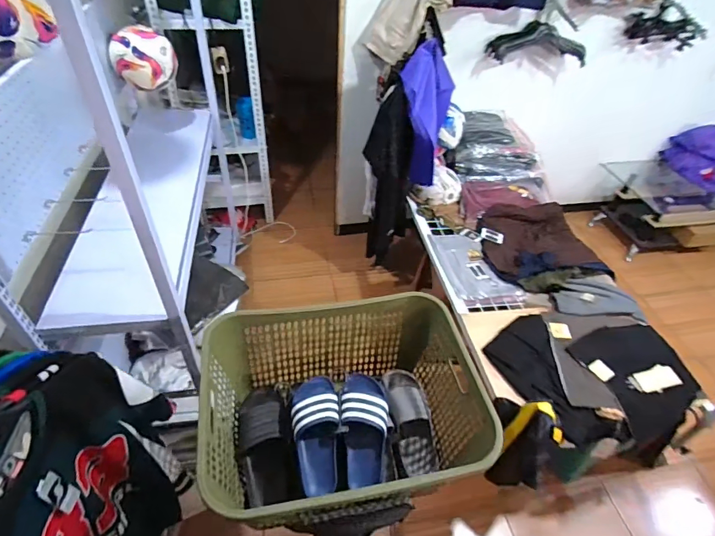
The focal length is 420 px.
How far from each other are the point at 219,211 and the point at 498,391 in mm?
1834

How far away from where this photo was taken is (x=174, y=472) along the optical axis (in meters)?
0.996

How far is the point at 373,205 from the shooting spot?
1901mm

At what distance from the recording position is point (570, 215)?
2.597m

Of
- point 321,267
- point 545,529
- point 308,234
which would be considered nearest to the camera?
point 545,529

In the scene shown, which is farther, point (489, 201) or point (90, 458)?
point (489, 201)

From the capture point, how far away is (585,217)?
2.547 metres

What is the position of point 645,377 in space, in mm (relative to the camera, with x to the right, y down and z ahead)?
(838, 318, 1234)

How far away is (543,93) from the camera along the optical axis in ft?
6.664

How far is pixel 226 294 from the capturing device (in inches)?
62.98

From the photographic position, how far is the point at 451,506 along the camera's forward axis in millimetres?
1427

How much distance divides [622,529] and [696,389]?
1.836 feet

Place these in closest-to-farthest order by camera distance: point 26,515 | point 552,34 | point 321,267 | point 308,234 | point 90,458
point 26,515
point 90,458
point 552,34
point 321,267
point 308,234

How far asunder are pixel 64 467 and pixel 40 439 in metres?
0.083

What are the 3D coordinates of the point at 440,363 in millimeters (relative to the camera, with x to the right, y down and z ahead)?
(197, 226, 1003)

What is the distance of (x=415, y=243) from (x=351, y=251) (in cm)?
46.1

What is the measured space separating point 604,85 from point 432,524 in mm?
2043

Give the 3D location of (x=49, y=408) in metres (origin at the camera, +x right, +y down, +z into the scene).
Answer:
(-0.484, 0.220, 0.665)

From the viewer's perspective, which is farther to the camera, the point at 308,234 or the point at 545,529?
the point at 308,234

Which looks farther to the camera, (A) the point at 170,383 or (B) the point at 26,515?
(A) the point at 170,383

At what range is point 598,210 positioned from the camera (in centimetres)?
249.4

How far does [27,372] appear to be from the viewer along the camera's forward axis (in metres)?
0.668

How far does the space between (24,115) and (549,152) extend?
223.9cm
